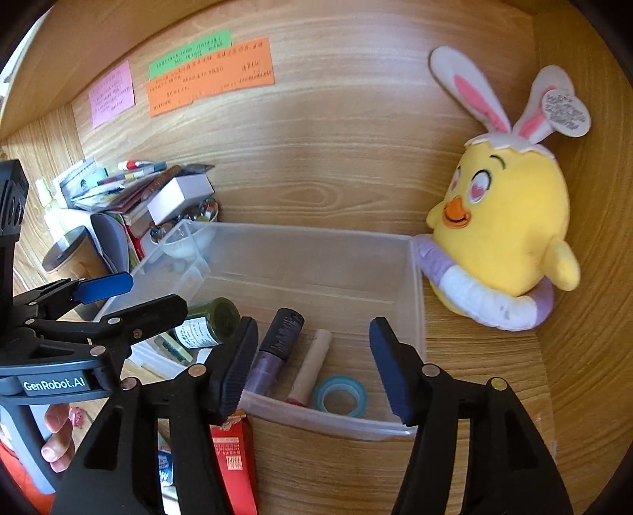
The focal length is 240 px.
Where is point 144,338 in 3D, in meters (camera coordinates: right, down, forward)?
(-0.087, 0.039, 0.101)

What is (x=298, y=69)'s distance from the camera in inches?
8.26

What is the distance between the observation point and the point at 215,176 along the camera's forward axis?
321mm

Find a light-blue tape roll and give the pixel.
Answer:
[340, 396]

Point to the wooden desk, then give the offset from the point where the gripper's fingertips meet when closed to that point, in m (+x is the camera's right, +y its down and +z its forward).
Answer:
[328, 472], offset (0.011, 0.115, -0.001)

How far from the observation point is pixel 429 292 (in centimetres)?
24.7

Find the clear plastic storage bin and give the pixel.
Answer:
(415, 277)

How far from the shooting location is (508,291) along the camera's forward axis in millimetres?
140

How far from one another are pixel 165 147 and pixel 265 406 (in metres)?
0.378

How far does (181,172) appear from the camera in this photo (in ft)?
0.899

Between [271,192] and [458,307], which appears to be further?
[271,192]

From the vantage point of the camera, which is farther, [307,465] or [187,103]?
[187,103]

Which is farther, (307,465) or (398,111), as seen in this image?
(398,111)

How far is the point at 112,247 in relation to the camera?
0.267 m

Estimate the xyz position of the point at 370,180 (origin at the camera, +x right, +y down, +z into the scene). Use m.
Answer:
(0.073, -0.101, 0.285)

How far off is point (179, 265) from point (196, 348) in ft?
0.373

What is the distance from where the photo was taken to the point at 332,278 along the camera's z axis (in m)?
0.255

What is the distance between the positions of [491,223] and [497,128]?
0.377ft

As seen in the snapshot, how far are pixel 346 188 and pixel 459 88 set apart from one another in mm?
188

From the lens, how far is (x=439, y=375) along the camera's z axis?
0.228 feet

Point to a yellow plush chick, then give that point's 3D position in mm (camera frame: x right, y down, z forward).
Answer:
[506,230], at (141, -23, 134)
